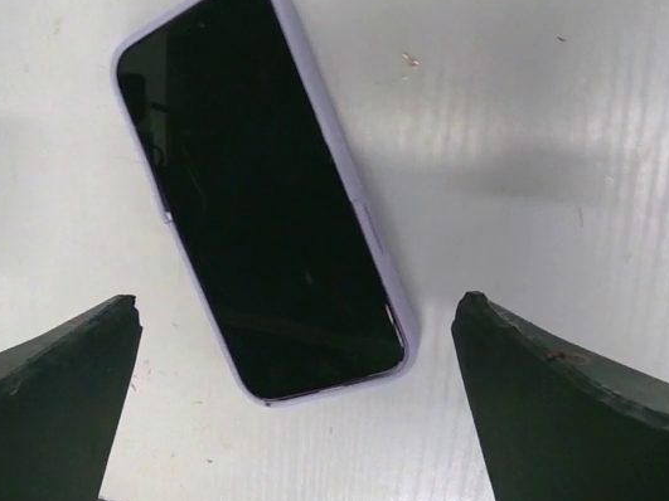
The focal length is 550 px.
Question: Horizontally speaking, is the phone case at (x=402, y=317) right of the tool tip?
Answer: Yep

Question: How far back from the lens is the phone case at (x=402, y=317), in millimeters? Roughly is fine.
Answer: Around 192 mm

